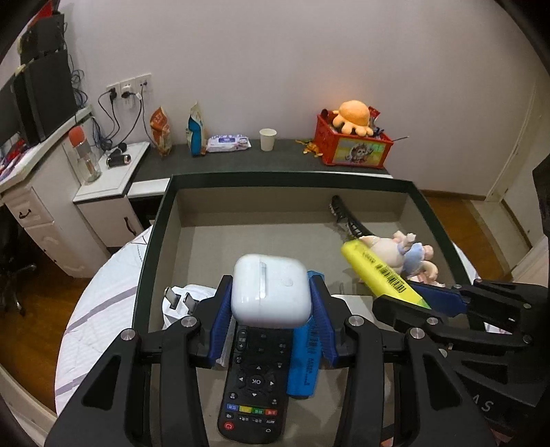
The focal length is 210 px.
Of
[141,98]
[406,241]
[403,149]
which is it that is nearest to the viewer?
[406,241]

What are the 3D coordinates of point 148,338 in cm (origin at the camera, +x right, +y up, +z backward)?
(-4.9, -4.6, -6.7)

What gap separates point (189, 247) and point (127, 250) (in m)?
0.078

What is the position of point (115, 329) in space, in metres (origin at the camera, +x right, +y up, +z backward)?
(-0.139, -0.093, -0.136)

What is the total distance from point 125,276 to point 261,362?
15.2 centimetres

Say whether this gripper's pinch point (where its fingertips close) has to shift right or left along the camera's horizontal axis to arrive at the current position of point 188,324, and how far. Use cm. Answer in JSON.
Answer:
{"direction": "left", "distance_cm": 3.1}

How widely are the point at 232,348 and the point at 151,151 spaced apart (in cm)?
101.6

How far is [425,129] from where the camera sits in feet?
3.254

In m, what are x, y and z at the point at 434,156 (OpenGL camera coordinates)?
(1.222, 0.520, -1.161)

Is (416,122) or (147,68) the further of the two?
(416,122)

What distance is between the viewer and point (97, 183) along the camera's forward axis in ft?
2.176

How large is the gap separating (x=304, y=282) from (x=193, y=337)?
0.062 m

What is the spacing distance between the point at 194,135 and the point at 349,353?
885 millimetres

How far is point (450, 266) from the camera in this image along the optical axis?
0.157 metres

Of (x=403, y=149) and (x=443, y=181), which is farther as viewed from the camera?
(x=443, y=181)

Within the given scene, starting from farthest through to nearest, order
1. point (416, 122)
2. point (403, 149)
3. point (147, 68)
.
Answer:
point (403, 149), point (416, 122), point (147, 68)

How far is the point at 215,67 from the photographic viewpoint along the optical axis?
26.94 inches

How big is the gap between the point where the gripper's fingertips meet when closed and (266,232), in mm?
94

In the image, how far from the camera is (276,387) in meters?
0.115

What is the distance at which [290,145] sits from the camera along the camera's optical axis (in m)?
0.958

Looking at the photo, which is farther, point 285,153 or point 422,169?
point 422,169

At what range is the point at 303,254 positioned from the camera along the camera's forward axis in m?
0.205

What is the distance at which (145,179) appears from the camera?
0.741m

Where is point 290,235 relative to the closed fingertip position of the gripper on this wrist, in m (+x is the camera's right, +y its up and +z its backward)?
(0.022, 0.025, -0.089)

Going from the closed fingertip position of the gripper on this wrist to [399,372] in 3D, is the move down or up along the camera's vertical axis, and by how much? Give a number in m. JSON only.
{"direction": "down", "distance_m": 0.022}

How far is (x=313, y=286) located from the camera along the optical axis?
10.5cm

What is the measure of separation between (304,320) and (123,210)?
87.5 centimetres
